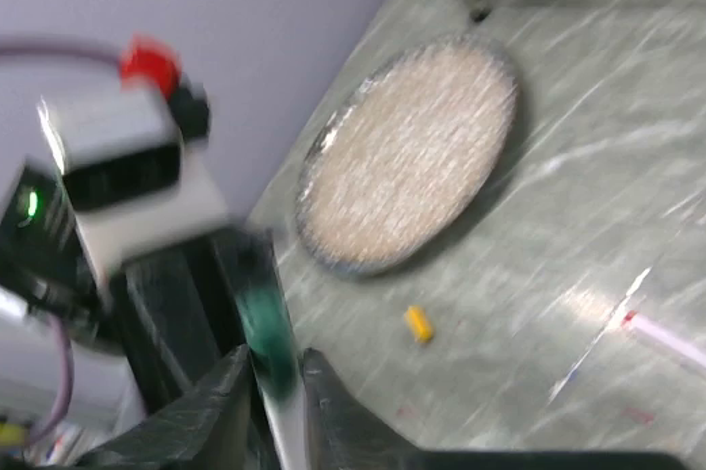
The left-right offset of the glittery round plate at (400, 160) with respect to the end effector is 11.1cm right.
Along where the gripper points, the separation between its tips and the glittery round plate is 37.9cm.
